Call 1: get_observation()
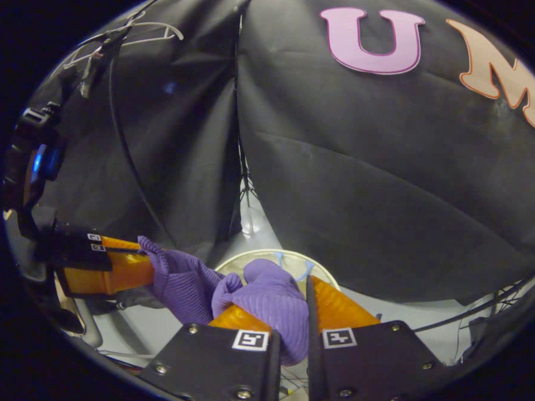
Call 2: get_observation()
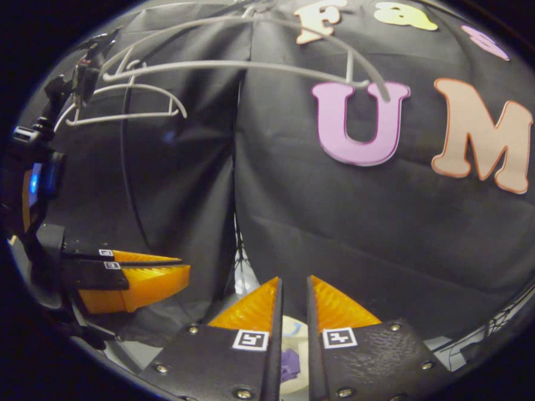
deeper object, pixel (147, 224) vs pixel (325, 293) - pixel (147, 224)
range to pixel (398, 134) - 34cm
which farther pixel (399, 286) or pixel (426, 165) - pixel (399, 286)
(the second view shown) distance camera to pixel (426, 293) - 33cm
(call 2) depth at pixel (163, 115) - 45cm
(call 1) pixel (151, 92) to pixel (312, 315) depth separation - 28cm
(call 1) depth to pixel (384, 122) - 32cm
